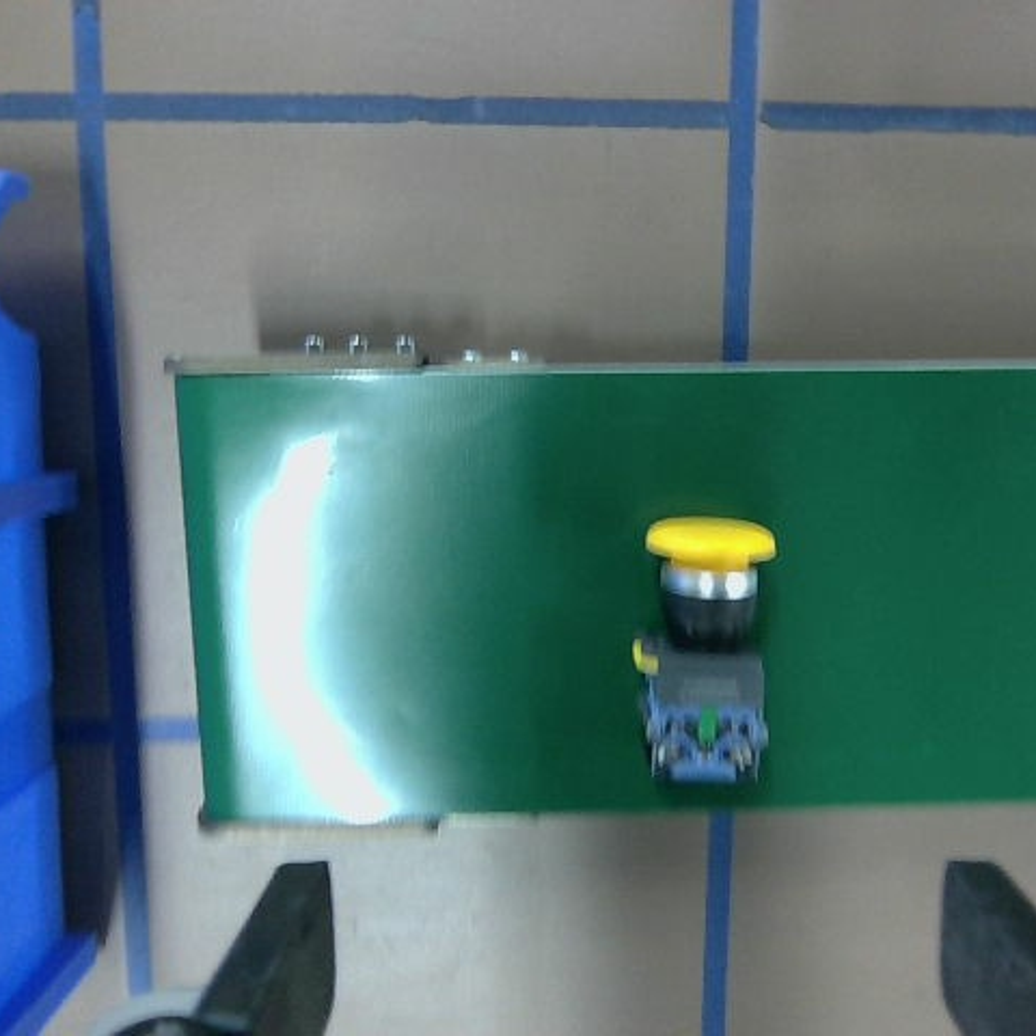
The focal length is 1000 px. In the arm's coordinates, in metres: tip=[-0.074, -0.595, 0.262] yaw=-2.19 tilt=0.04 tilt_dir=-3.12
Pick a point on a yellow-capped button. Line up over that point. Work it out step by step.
Yellow-capped button: at (715, 544)
Where the gripper would land: (591, 613)
Offset right in the picture ≈ 0.040 m
Offset up in the picture ≈ 0.025 m
Picture right, in the arm's axes = (cos(yaw), sin(yaw)) = (cos(-2.19), sin(-2.19)) = (-0.580, -0.814)
Picture up, in the arm's axes = (-sin(yaw), cos(yaw)) = (0.814, -0.580)
Move = offset right * picture right + offset up * picture up = 0.040 * (-0.580, -0.814) + 0.025 * (0.814, -0.580) = (-0.003, -0.047) m
Goal = tip + move = (-0.074, -0.595) + (-0.003, -0.047) = (-0.077, -0.642) m
Length of the move = sqrt((-0.003)^2 + (-0.047)^2) = 0.047 m
Lined up before the move (within 0.02 m)? 0.047 >= 0.02, so no
